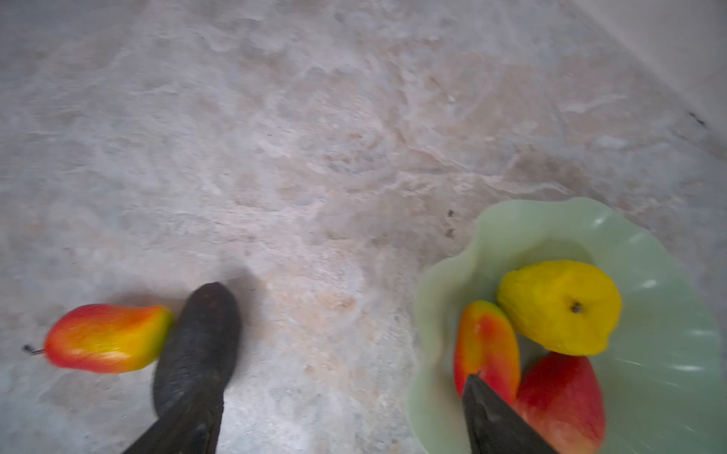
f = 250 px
Were the lumpy yellow fruit near (559, 298) exchanged with an item placed at the very middle of the picture, in which direction, right or left, would the lumpy yellow fruit near (559, 298) be carried?
Answer: left
Gripper shoves the lumpy yellow fruit near (559, 298) sideways, camera view: which way does it go, right or left?
Answer: right
